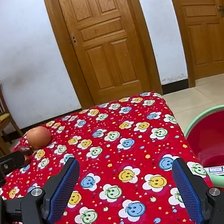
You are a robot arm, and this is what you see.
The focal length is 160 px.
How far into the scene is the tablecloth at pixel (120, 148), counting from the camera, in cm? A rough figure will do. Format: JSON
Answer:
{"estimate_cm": 33}
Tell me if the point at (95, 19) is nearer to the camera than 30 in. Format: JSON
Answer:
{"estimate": false}
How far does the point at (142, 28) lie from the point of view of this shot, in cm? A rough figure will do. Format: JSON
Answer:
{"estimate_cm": 149}
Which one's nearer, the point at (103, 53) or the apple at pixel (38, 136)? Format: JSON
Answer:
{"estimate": "apple at pixel (38, 136)"}
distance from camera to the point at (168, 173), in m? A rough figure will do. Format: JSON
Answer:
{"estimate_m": 0.23}
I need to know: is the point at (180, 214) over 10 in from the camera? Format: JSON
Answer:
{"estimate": false}
